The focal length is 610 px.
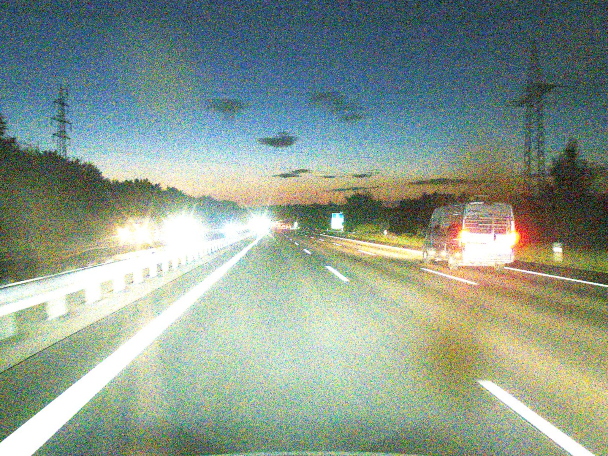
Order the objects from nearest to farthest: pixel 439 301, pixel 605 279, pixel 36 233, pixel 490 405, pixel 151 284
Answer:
pixel 490 405
pixel 439 301
pixel 151 284
pixel 605 279
pixel 36 233

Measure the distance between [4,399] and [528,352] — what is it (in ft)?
19.6

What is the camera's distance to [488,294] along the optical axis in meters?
14.8

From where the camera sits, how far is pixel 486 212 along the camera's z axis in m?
21.3

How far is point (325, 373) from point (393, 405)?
118 centimetres

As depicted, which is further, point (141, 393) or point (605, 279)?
point (605, 279)

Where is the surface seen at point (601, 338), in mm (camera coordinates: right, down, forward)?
(4310, 1521, 8986)

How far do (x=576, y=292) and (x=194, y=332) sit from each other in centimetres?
1091

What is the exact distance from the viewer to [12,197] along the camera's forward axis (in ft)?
196

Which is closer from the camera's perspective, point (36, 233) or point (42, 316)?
point (42, 316)

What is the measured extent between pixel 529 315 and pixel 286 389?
272 inches

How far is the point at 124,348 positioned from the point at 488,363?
4375mm

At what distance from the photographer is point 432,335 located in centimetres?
902

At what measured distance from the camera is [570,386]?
6156 mm

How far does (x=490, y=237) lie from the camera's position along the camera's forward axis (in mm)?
21291

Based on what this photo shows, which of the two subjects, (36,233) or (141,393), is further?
(36,233)

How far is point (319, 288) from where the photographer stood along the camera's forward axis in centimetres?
1519

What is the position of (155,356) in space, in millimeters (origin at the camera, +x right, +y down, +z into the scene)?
(-1739, 1435, 7147)

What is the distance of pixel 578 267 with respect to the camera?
1046 inches

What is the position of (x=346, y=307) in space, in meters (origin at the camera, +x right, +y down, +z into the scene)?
(0.83, 1.48, 11.99)

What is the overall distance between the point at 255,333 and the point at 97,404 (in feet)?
12.0

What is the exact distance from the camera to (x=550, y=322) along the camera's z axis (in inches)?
413

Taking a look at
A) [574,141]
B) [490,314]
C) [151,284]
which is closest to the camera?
[490,314]
